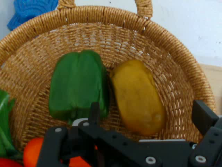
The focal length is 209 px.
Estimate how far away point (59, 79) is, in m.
0.231
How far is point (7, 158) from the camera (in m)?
0.232
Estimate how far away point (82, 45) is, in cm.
28.3
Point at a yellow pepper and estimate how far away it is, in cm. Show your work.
Position in the image: (137, 95)
Opposite edges: (123, 62), (151, 135)
Span in the image = sqrt((151 - 123)**2 + (135 - 62)**2) = 78 px
Actual span ~ 8.9 cm
Distance from the camera = focal length * actual span / span in the image = 209 * 8.9 / 78 = 23.8 cm
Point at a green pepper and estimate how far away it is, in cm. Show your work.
Position in the image: (77, 85)
Opposite edges: (50, 89), (107, 84)
Span in the image = sqrt((107 - 50)**2 + (89 - 84)**2) = 57 px
Actual span ~ 6.6 cm
Distance from the camera = focal length * actual span / span in the image = 209 * 6.6 / 57 = 24.2 cm
